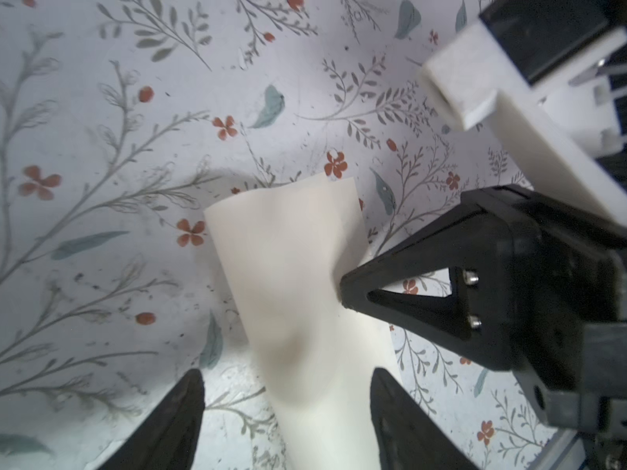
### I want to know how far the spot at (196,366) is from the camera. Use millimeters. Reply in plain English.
The scene depth at the spot at (196,366) is 125mm.

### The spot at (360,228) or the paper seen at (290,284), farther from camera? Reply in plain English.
Seen from the camera, of the spot at (360,228) and the paper seen at (290,284) the further one is the spot at (360,228).

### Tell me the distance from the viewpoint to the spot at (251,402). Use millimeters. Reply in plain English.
In this image, the depth of the spot at (251,402) is roughly 137mm.

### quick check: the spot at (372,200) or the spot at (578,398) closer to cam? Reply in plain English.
Between the spot at (372,200) and the spot at (578,398), the one that comes first in depth is the spot at (578,398).

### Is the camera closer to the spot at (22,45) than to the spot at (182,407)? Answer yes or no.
no

